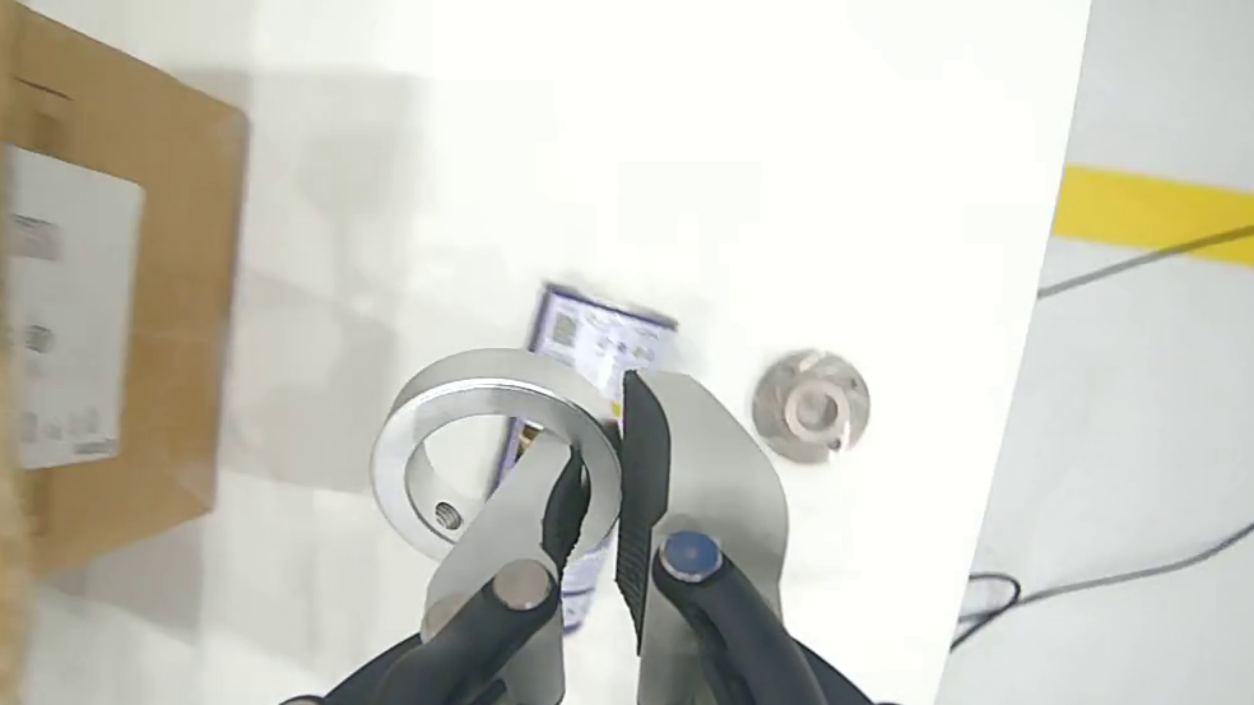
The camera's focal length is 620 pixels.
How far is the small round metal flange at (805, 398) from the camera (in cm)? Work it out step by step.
Actual span ≈ 5.5 cm
Edges: (779, 358), (840, 451)
Span in pixels = sqrt((840 - 779)^2 + (451 - 358)^2) = 111 px
Distance = focal length * actual span / span in pixels = 620 * 5.5 / 111 = 30.7 cm
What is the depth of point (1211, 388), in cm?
76.9
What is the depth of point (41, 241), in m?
0.232
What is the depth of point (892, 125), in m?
0.299
